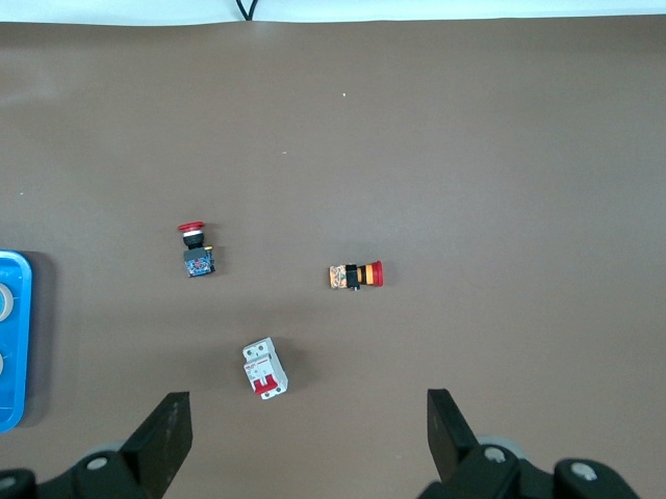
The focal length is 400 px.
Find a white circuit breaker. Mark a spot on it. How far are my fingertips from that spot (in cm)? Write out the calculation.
Where the fingertips would meet: pixel (308, 397), depth: about 16.4 cm
White circuit breaker: pixel (264, 371), depth: about 54.5 cm
Forward = object depth - fingertip depth = 54.5 - 16.4 = 38.1 cm
Right of the fingertips: about -8.4 cm
Down from the fingertips: about 10.4 cm
Distance = sqrt(forward^2 + right^2 + down^2) = sqrt(38.1^2 + (-8.4)^2 + 10.4^2) = 40.4 cm
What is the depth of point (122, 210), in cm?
61.0
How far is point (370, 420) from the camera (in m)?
0.609
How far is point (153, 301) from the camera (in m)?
0.609
